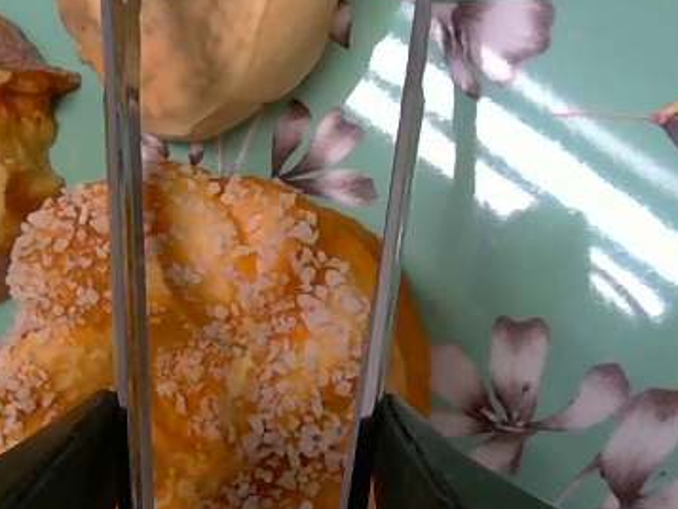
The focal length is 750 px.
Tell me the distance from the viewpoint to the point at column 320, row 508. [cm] It's about 15.6cm away.
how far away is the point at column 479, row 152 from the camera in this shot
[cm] The camera is 22.6cm from the point at column 479, row 152.
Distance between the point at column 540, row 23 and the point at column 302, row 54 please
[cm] My estimate is 6.9cm.
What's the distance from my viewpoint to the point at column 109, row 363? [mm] It's about 179mm away.
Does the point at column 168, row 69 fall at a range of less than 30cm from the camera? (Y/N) Y
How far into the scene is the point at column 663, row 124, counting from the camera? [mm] Approximately 214mm.
